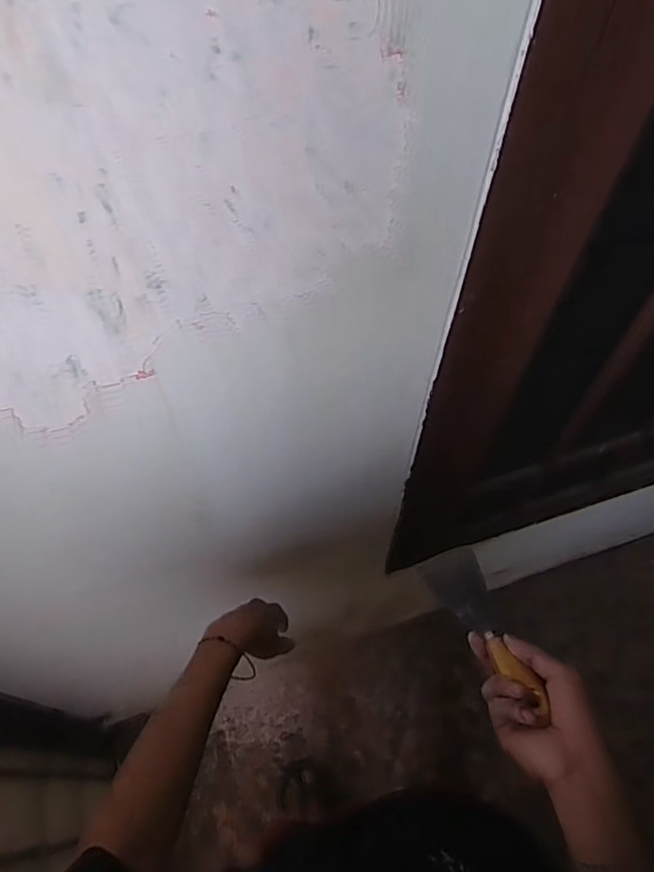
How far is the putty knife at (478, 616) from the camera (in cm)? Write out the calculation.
Edges: (456, 548), (547, 723)
Actual span across the line of sight ~ 19.1 cm
Span in the image = sqrt((547 - 456)**2 + (723 - 548)**2) = 197 px
Focal length ~ 550 px
Depth = focal length * actual span / span in the image = 550 * 19.1 / 197 = 53.3 cm
